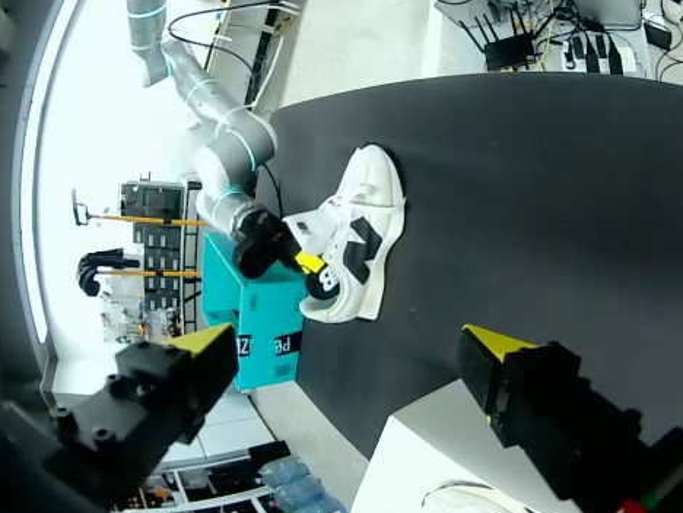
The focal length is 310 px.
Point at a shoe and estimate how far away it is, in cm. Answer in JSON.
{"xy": [355, 228], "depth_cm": 44.6}
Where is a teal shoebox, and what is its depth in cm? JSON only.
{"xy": [260, 309], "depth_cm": 60.7}
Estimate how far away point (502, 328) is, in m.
0.321
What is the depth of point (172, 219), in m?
2.419
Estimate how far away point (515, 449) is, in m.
0.207
